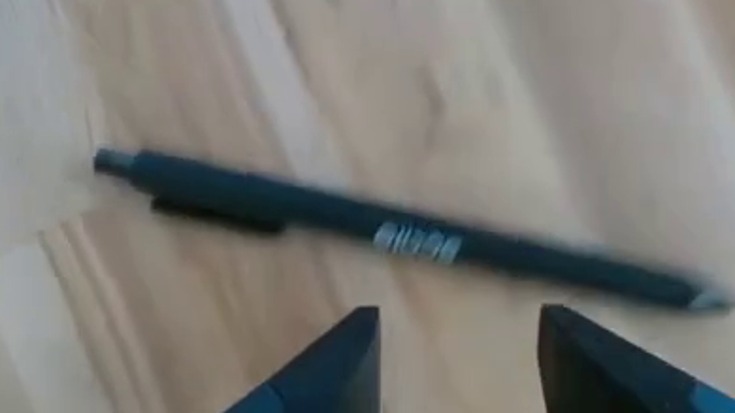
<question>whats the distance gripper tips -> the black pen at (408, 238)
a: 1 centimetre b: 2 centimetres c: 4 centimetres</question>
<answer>c</answer>
